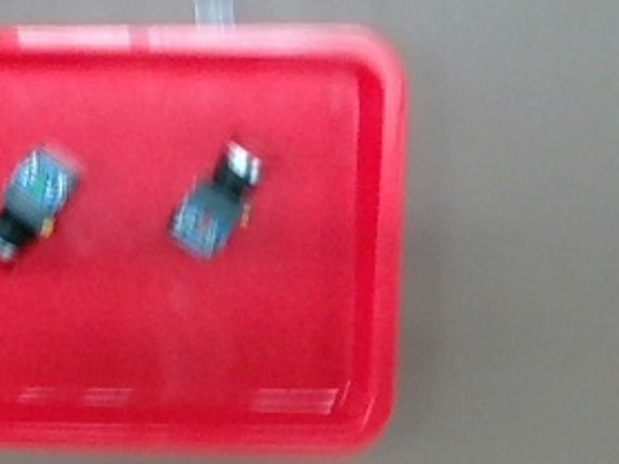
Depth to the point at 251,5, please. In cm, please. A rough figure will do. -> 54 centimetres
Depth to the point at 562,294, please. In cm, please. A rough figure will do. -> 60 centimetres
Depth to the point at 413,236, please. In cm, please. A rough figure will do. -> 58 centimetres
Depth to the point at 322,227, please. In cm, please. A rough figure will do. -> 57 centimetres
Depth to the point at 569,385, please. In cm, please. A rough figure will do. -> 61 centimetres
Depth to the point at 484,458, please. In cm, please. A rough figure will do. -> 61 centimetres
